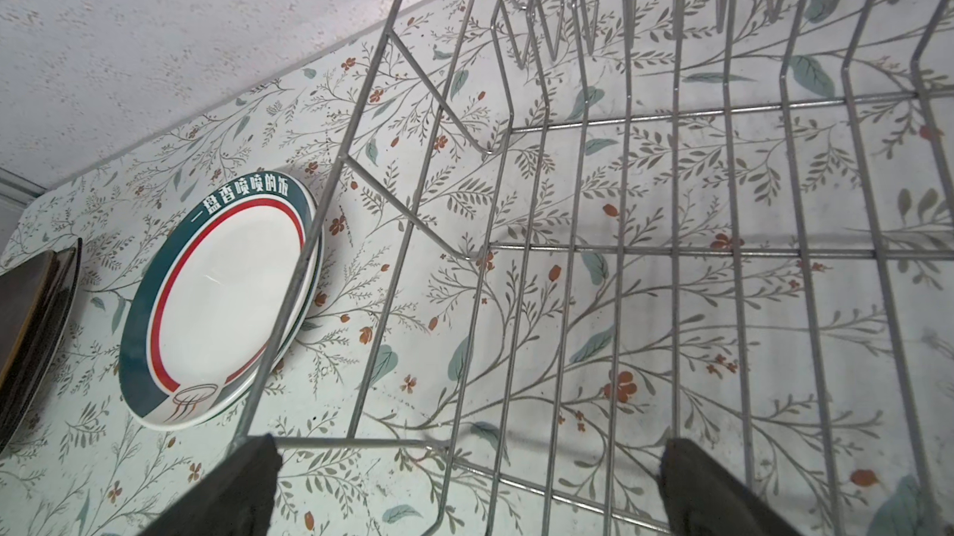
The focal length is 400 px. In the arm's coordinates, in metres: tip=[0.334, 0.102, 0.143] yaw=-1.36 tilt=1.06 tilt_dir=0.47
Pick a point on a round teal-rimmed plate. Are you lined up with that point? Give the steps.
Round teal-rimmed plate: at (220, 269)
Spot straight below the gripper: (577, 474)
Offset right in the picture ~ -0.304 m
Offset up in the picture ~ 0.159 m
Picture right, in the arm's axes = (cos(yaw), sin(yaw)) = (cos(-1.36), sin(-1.36)) = (0.209, -0.978)
Picture up, in the arm's axes = (-sin(yaw), cos(yaw)) = (0.978, 0.209)
Move = offset right * picture right + offset up * picture up = -0.304 * (0.209, -0.978) + 0.159 * (0.978, 0.209) = (0.092, 0.331) m
Goal = tip + move = (0.334, 0.102) + (0.092, 0.331) = (0.426, 0.433) m
Distance to move = sqrt(0.092**2 + 0.331**2) = 0.344 m
Lined up (within 0.02 m)? 0.344 >= 0.02, so no
